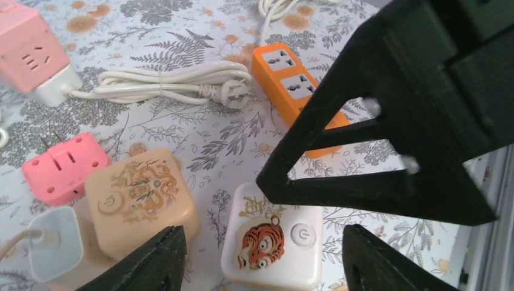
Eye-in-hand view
Question: Robot self-check: advance 0.03 m in gripper direction; still short of the beige cube socket at (138, 195)?
Answer: yes

Question: If the hand keeps moving straight where it points, how far until the fingertips are level with the pink charger at (56, 172) (m)?
Answer: 0.132 m

